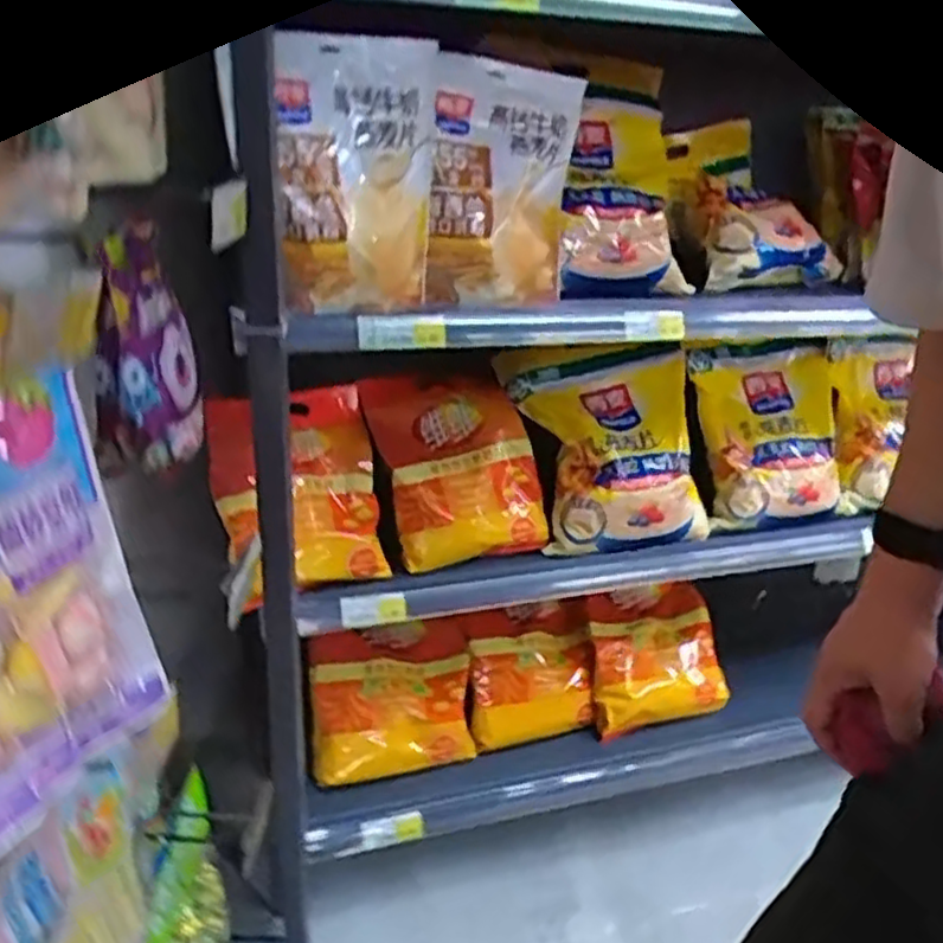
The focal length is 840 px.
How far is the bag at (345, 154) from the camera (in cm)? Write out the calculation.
Endpoints: (352, 35), (352, 310)
Actual span ≈ 30.7 cm
Apparent span = 310 − 35 = 275 px
Distance = focal length × actual span / apparent span = 840 × 30.7 / 275 = 93.8 cm
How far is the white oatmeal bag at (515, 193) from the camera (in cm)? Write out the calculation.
Endpoints: (512, 64), (491, 303)
Actual span ≈ 29.9 cm
Apparent span = √((512 − 491)² + (303 − 64)²) = 240 px
Distance = focal length × actual span / apparent span = 840 × 29.9 / 240 = 104.7 cm
